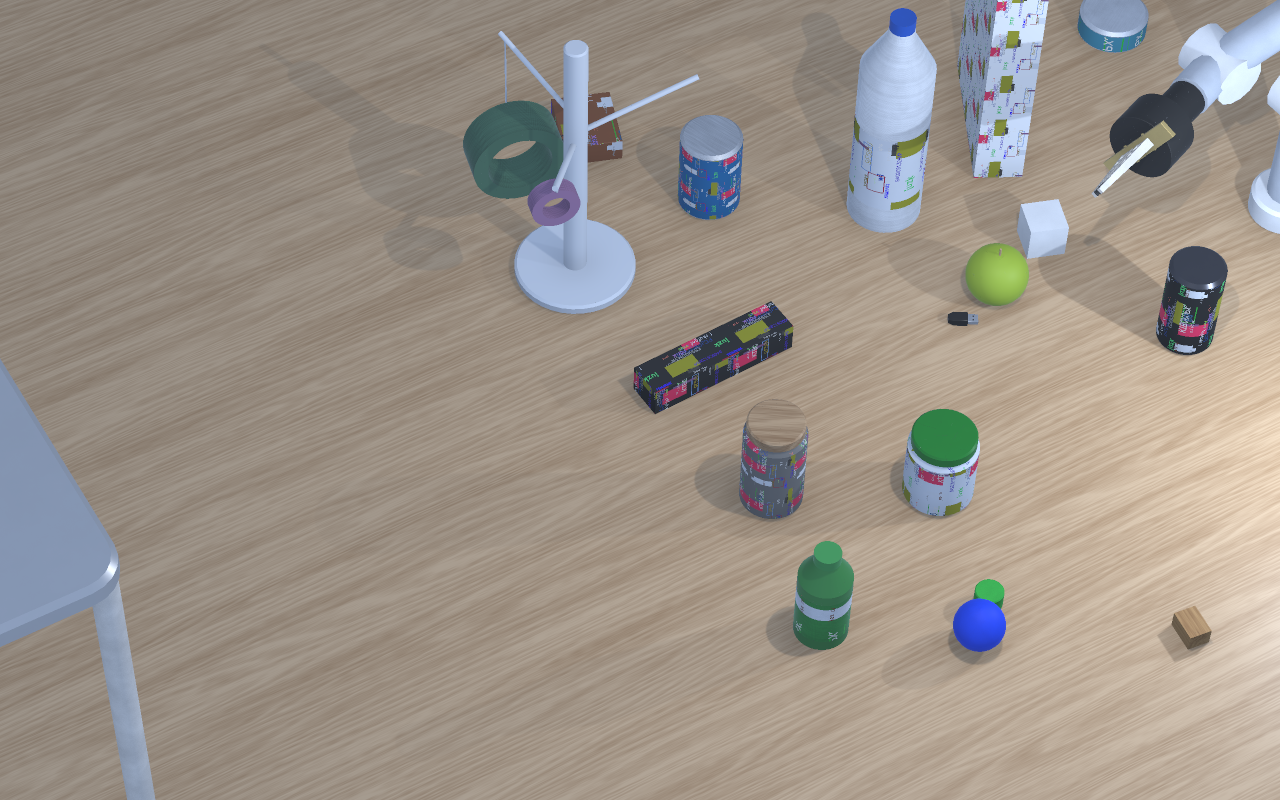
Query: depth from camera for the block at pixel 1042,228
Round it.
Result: approx. 4.0 metres
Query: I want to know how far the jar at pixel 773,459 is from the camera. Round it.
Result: approx. 3.7 metres
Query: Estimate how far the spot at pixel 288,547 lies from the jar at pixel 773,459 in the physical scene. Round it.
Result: approx. 0.5 metres
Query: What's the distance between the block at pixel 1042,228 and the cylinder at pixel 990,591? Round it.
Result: approx. 0.5 metres
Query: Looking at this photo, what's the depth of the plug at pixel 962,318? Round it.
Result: approx. 4.0 metres
